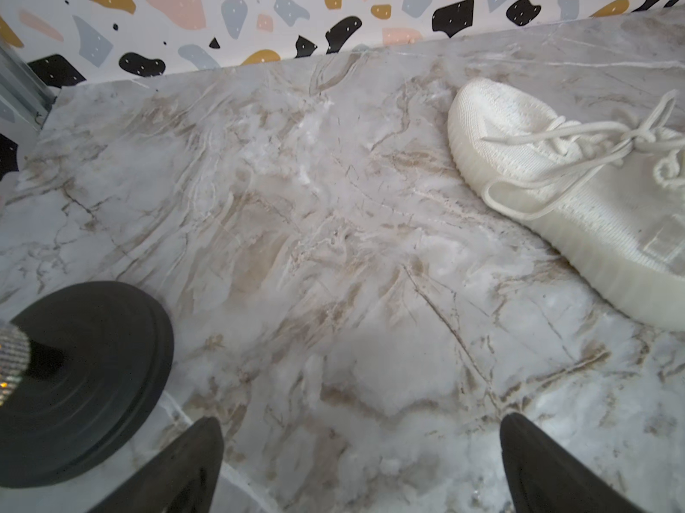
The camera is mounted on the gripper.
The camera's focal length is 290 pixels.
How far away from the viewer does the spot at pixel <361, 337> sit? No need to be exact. Approximately 19 cm.
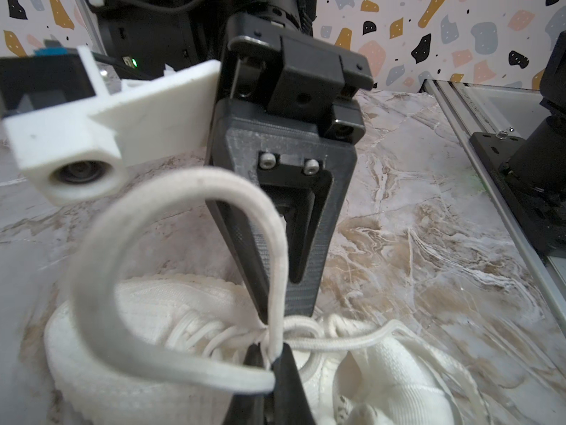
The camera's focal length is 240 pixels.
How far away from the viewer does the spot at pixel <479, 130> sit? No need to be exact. Approximately 40 cm.
